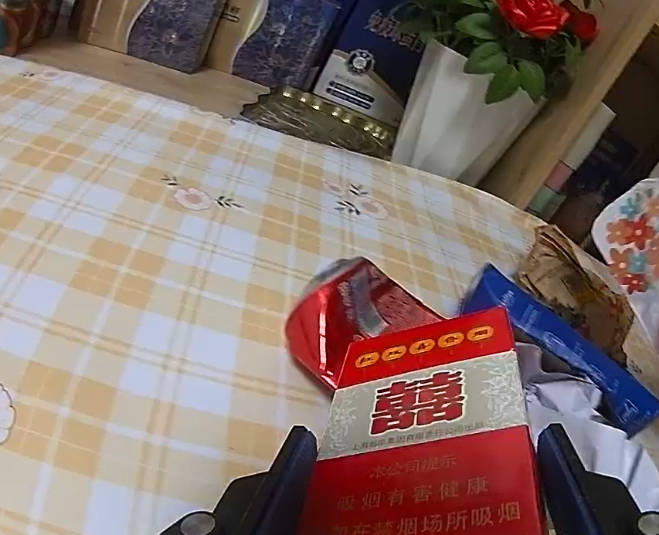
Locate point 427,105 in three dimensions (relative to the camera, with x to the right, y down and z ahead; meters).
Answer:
(0.117, -0.207, 0.570)

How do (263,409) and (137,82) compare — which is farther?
(137,82)

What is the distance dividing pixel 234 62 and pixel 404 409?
70.1 cm

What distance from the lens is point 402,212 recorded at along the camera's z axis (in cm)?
47.9

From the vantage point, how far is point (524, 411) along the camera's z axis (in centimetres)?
10.2

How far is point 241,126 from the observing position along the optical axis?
482mm

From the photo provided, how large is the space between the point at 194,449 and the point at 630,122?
101.5 centimetres

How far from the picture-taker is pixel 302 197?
1.384ft

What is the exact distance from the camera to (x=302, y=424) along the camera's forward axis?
0.235 metres

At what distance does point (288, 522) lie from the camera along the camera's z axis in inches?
3.46

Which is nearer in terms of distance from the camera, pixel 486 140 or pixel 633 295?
pixel 633 295

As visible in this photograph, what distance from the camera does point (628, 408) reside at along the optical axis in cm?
22.9

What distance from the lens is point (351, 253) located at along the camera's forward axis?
380mm

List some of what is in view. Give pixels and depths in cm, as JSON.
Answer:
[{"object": "brown wrapper", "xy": [567, 276], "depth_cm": 39.8}, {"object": "red cigarette pack", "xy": [428, 477], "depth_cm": 9.4}, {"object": "crushed red can", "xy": [343, 307], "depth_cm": 25.0}, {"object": "blue box", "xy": [551, 338], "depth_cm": 24.4}, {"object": "checked tabletop", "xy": [80, 261], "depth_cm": 25.9}]

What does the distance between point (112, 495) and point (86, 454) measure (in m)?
0.022

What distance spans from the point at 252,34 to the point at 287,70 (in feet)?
0.272

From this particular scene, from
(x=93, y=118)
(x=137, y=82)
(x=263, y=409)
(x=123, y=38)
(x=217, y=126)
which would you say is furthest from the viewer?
(x=123, y=38)

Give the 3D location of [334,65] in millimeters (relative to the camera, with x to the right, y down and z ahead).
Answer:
(-2, -336, 745)
